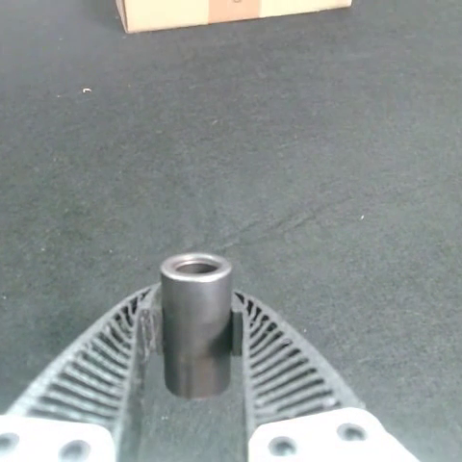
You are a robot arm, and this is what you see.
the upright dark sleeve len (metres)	0.040
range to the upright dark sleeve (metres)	0.116
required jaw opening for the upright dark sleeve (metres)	0.019
